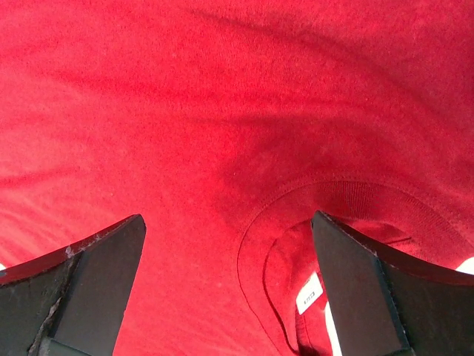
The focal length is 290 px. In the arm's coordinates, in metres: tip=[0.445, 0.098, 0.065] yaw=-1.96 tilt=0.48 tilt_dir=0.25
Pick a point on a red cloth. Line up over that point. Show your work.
Red cloth: pixel (221, 119)
Where the gripper would land: (246, 187)
Gap right in the image ≈ -0.014 m
Gap up in the image ≈ 0.041 m
Image right, in the arm's axes = (cos(yaw), sin(yaw)) = (cos(-1.96), sin(-1.96)) = (-0.379, -0.925)
Image up, in the arm's axes = (-sin(yaw), cos(yaw)) = (0.925, -0.379)
Move = gap right × image right + gap up × image up = -0.014 × (-0.379, -0.925) + 0.041 × (0.925, -0.379) = (0.043, -0.003) m
Target = tip + move = (0.445, 0.098) + (0.043, -0.003) = (0.488, 0.095) m
Distance to move = √(0.043² + (-0.003)²) = 0.043 m
Lined up already (within 0.02 m)? 0.043 ≥ 0.02, so no
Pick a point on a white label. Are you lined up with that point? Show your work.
White label: pixel (312, 291)
Where the gripper would land: (246, 187)
Gap right in the image ≈ 0.046 m
Gap up in the image ≈ -0.071 m
Image right, in the arm's axes = (cos(yaw), sin(yaw)) = (cos(-1.96), sin(-1.96)) = (-0.379, -0.925)
Image up, in the arm's axes = (-sin(yaw), cos(yaw)) = (0.925, -0.379)
Move = gap right × image right + gap up × image up = 0.046 × (-0.379, -0.925) + (-0.071) × (0.925, -0.379) = (-0.083, -0.016) m
Target = tip + move = (0.445, 0.098) + (-0.083, -0.016) = (0.362, 0.082) m
Distance to move = √((-0.083)² + (-0.016)²) = 0.085 m
Lined up (within 0.02 m)? 0.085 ≥ 0.02, so no
